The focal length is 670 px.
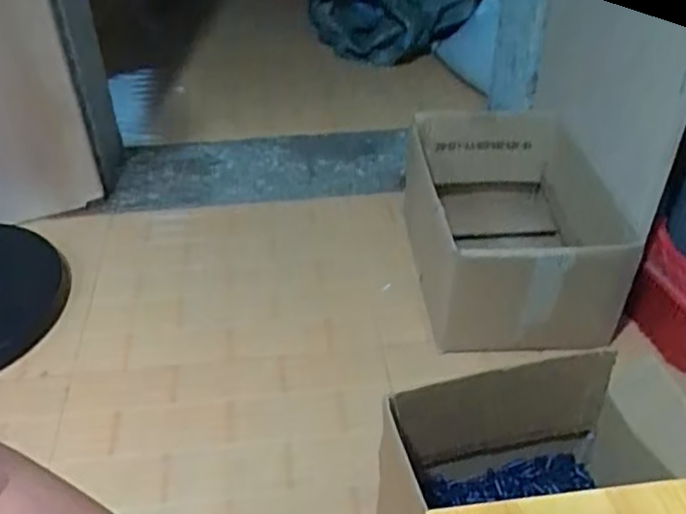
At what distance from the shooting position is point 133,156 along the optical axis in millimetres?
1526

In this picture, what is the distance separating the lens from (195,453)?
936mm

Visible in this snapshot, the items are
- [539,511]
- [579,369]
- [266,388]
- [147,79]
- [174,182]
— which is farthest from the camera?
[147,79]

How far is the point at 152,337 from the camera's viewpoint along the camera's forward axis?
1153mm

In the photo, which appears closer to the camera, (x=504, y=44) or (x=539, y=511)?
(x=539, y=511)

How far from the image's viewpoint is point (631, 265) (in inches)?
37.79

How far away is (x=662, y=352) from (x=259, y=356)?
2.051 ft

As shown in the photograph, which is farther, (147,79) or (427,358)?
(147,79)

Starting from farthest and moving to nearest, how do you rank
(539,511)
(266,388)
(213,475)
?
1. (266,388)
2. (213,475)
3. (539,511)

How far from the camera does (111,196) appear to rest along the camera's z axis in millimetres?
1364

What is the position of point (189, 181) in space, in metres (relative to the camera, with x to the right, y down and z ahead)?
(-0.327, -0.162, 1.424)

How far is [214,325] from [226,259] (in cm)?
12.2

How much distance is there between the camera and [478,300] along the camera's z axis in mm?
1014

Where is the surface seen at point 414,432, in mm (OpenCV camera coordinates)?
(80, 197, 748)

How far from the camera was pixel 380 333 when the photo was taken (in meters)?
1.086

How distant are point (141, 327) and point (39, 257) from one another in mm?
248

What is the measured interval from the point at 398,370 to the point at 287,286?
0.249m

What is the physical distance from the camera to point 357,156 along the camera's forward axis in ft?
4.982

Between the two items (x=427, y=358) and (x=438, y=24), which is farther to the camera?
(x=438, y=24)

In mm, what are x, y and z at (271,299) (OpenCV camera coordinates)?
(-124, 72, 1147)

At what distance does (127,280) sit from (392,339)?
474 millimetres

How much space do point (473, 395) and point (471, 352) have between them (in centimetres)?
32.5

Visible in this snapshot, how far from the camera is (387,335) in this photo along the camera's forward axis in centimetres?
108.5
